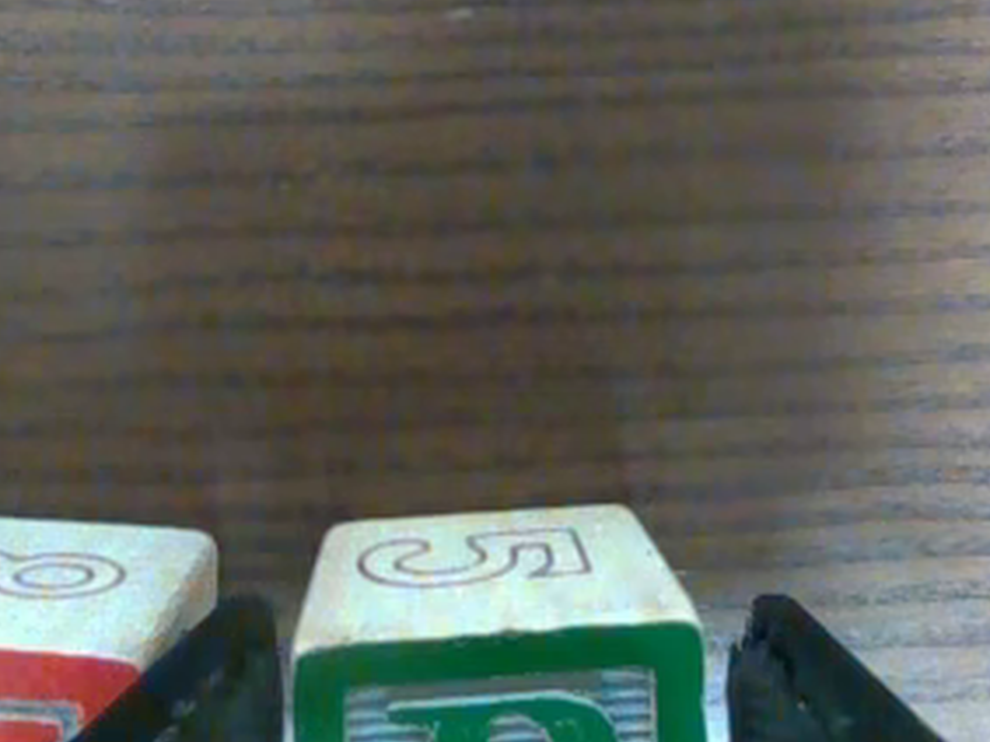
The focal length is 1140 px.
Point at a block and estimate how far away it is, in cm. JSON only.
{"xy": [501, 656], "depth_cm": 7.9}
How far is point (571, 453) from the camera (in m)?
0.111
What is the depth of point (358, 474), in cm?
10.9
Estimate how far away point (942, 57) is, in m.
0.111
